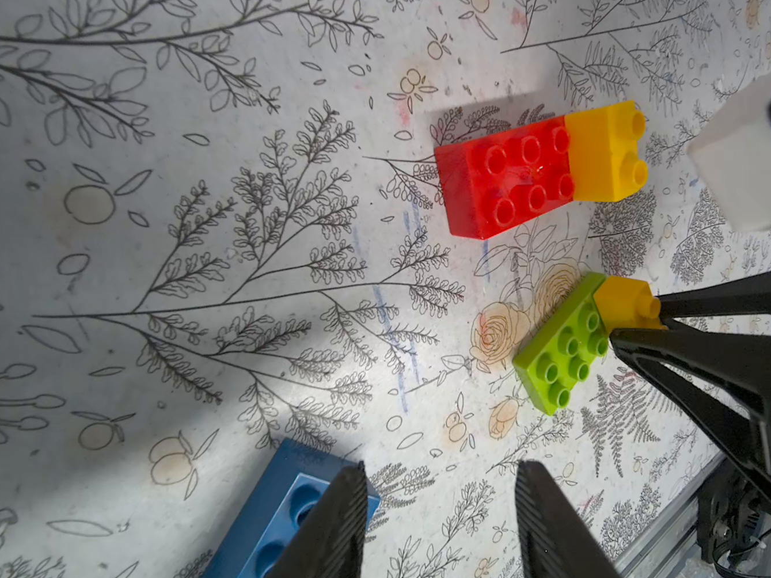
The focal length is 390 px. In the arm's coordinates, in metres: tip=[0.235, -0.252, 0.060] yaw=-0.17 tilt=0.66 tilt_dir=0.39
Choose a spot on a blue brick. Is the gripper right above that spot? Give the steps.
Blue brick: at (300, 471)
Spot straight below the gripper: (357, 395)
Offset right in the picture ≈ -0.025 m
Offset up in the picture ≈ -0.008 m
Picture right, in the arm's axes = (cos(yaw), sin(yaw)) = (cos(-0.17), sin(-0.17)) = (0.986, -0.169)
Picture up, in the arm's axes = (-sin(yaw), cos(yaw)) = (0.169, 0.986)
Move = offset right × picture right + offset up × picture up = -0.025 × (0.986, -0.169) + (-0.008) × (0.169, 0.986) = (-0.026, -0.004) m
Goal = tip + move = (0.235, -0.252) + (-0.026, -0.004) = (0.209, -0.256) m
Distance to move = √((-0.026)² + (-0.004)²) = 0.026 m
Lined up (within 0.02 m)? 0.026 ≥ 0.02, so no
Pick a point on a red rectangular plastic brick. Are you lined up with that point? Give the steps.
Red rectangular plastic brick: at (507, 181)
Spot straight below the gripper: (357, 395)
Offset right in the picture ≈ 0.050 m
Offset up in the picture ≈ 0.070 m
Picture right, in the arm's axes = (cos(yaw), sin(yaw)) = (cos(-0.17), sin(-0.17)) = (0.986, -0.169)
Picture up, in the arm's axes = (-sin(yaw), cos(yaw)) = (0.169, 0.986)
Move = offset right × picture right + offset up × picture up = 0.050 × (0.986, -0.169) + 0.070 × (0.169, 0.986) = (0.061, 0.061) m
Goal = tip + move = (0.235, -0.252) + (0.061, 0.061) = (0.296, -0.191) m
Distance to move = √(0.061² + 0.061²) = 0.086 m
Lined up (within 0.02 m)? 0.086 ≥ 0.02, so no
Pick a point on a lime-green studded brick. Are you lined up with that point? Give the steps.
Lime-green studded brick: at (569, 342)
Spot straight below the gripper: (357, 395)
Offset right in the picture ≈ 0.095 m
Offset up in the picture ≈ 0.005 m
Picture right, in the arm's axes = (cos(yaw), sin(yaw)) = (cos(-0.17), sin(-0.17)) = (0.986, -0.169)
Picture up, in the arm's axes = (-sin(yaw), cos(yaw)) = (0.169, 0.986)
Move = offset right × picture right + offset up × picture up = 0.095 × (0.986, -0.169) + 0.005 × (0.169, 0.986) = (0.095, -0.011) m
Goal = tip + move = (0.235, -0.252) + (0.095, -0.011) = (0.330, -0.263) m
Distance to move = √(0.095² + (-0.011)²) = 0.096 m
Lined up (within 0.02 m)? 0.096 ≥ 0.02, so no
